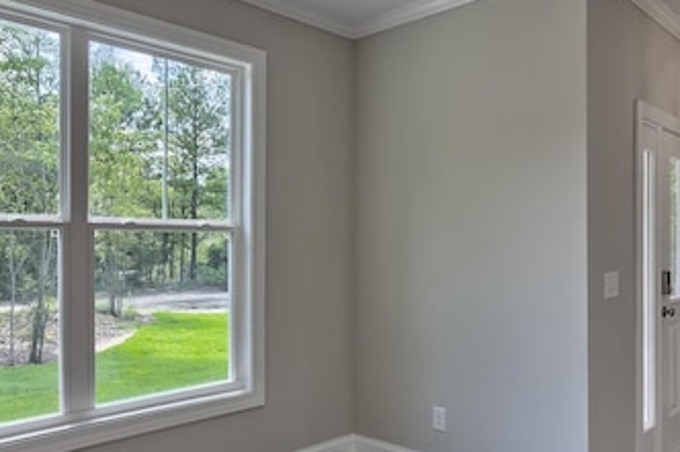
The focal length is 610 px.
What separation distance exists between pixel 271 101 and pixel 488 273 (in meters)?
1.54

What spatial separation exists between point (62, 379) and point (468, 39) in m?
2.65

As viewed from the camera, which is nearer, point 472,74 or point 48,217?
point 48,217

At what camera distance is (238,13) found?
3.39m

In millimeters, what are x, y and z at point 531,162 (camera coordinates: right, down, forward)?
(966, -309, 3104)

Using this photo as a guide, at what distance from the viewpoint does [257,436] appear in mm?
3346

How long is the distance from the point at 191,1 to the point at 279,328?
1.77 metres

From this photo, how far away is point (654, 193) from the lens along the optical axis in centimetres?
350

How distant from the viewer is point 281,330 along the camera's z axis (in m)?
3.52

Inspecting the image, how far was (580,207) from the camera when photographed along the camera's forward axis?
2896 mm

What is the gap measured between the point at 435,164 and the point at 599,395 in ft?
4.98

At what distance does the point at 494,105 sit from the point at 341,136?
1043 mm

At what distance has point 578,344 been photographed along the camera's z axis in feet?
9.40

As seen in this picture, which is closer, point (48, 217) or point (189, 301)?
point (48, 217)

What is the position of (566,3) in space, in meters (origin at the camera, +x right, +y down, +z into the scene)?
(1.08, -1.05, 3.00)

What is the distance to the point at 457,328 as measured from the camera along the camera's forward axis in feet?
11.1

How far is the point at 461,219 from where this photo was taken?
3.39 metres

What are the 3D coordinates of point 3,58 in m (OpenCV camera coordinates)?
(-1.37, -0.67, 2.61)

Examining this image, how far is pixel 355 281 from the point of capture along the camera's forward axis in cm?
396

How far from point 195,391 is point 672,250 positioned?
119 inches
